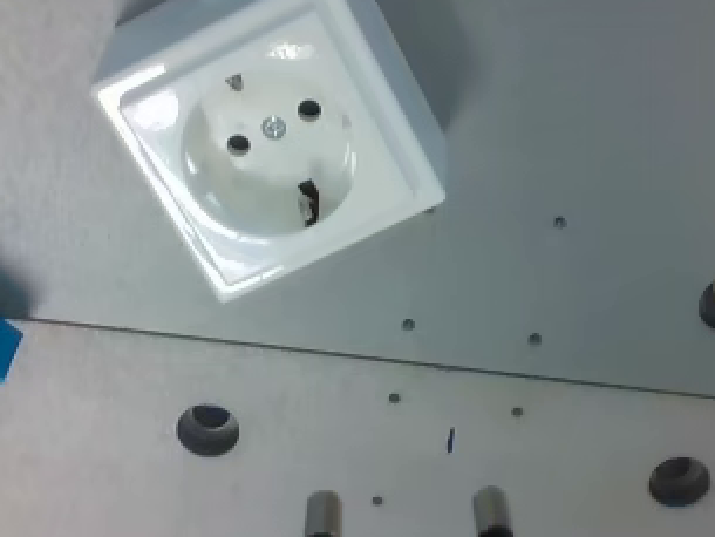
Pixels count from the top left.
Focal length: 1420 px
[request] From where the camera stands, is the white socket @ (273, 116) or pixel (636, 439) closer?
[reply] Should be the white socket @ (273, 116).
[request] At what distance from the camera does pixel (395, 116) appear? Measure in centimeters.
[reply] The depth is 32.2 centimeters.
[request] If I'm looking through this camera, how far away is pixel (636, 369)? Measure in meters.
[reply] Approximately 0.408 meters.
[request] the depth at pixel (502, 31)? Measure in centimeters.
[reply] I'd estimate 36.4 centimeters.
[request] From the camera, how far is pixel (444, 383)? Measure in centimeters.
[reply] About 40.8 centimeters.
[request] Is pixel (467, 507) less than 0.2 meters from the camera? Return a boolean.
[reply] false
